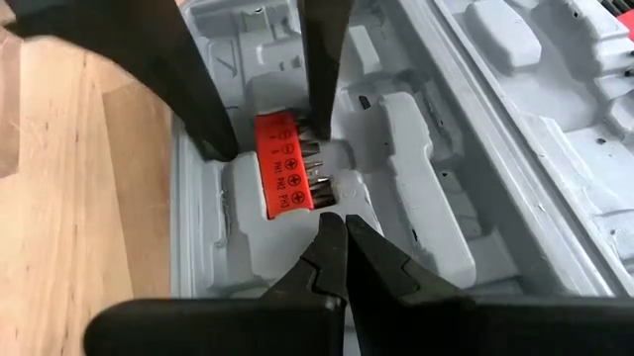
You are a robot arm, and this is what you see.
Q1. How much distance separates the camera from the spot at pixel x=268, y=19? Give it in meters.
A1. about 0.175 meters

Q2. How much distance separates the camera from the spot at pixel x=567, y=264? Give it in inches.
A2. about 3.8 inches

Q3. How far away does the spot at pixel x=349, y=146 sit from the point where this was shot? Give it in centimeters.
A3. about 13.7 centimeters

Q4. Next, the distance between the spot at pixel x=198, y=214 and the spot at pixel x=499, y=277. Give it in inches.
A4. about 4.3 inches

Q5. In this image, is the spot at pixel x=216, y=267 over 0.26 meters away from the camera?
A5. no

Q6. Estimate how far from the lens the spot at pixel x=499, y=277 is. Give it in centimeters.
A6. about 10.7 centimeters

